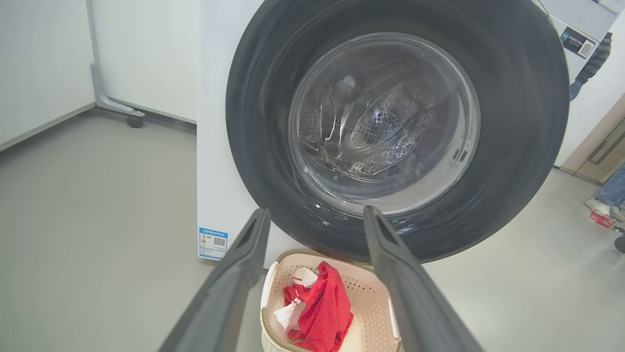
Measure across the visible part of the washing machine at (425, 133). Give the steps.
Real size ≈ 50.2 cm
Edges: (197, 133), (563, 133)
Apparent size = 563 - 197 = 366 px
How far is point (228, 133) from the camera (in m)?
0.370
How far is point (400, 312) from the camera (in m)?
0.067
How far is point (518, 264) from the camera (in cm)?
94.9
